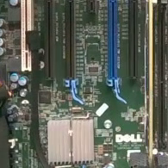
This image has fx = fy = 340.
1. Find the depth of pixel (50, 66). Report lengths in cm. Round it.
33 centimetres from the camera.
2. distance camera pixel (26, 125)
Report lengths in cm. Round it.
About 35 centimetres from the camera.
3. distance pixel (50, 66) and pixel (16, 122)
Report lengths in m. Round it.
~0.07 metres
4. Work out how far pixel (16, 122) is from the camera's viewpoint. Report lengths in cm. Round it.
Close to 35 centimetres.
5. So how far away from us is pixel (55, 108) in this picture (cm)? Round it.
I'd estimate 35 centimetres.
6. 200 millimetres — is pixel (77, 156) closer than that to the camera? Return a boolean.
false
